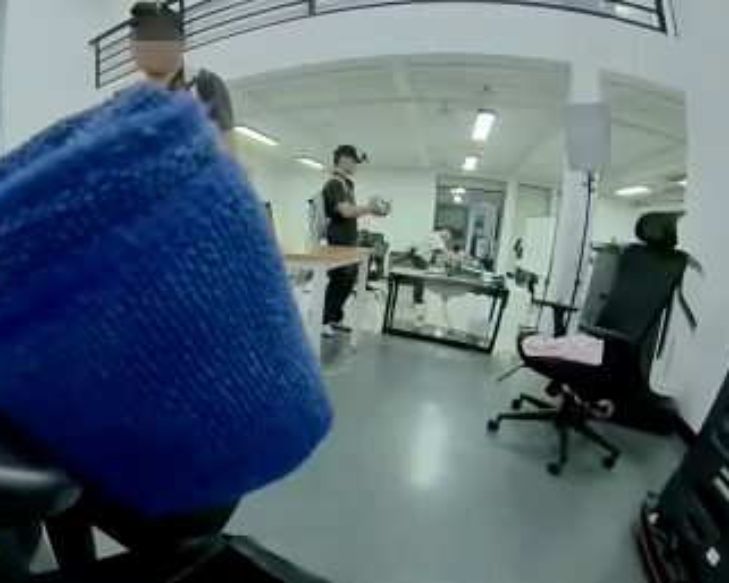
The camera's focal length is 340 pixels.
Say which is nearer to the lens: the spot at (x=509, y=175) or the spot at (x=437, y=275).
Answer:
The spot at (x=437, y=275) is closer to the camera.
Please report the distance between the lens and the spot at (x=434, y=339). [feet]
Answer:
The spot at (x=434, y=339) sits about 10.4 feet away.
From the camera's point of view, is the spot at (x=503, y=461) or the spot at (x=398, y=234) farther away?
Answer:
The spot at (x=398, y=234) is more distant.
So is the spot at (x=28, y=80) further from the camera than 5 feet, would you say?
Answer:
yes
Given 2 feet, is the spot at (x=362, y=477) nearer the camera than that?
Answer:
no
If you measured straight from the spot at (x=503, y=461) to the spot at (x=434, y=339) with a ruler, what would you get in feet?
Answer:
Roughly 5.5 feet.
